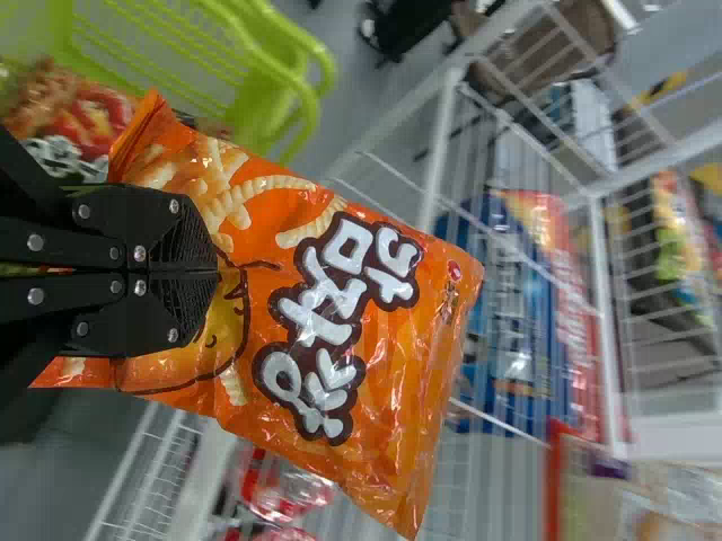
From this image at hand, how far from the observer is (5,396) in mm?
90

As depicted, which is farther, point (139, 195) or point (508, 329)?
point (508, 329)

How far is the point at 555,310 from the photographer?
1.481 feet

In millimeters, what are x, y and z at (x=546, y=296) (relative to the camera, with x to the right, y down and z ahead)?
(184, 30, 453)

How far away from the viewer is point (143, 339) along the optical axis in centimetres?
13.0

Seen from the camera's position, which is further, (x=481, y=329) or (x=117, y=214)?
(x=481, y=329)

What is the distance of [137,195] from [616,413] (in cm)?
44.5

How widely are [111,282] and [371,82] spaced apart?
1986 millimetres

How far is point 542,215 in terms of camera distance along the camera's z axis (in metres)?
0.503

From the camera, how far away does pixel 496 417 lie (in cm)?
41.6

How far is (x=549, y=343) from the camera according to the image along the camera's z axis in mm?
438

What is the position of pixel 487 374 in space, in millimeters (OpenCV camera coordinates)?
(120, 106, 437)

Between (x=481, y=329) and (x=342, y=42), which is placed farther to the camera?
(x=342, y=42)

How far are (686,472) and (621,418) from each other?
0.149 metres

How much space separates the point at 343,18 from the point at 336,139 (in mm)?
649

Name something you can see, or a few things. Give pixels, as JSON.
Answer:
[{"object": "orange bag", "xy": [327, 316]}, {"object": "basket", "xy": [158, 51]}]

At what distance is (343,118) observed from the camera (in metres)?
1.755

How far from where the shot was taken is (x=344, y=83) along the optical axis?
5.971 ft
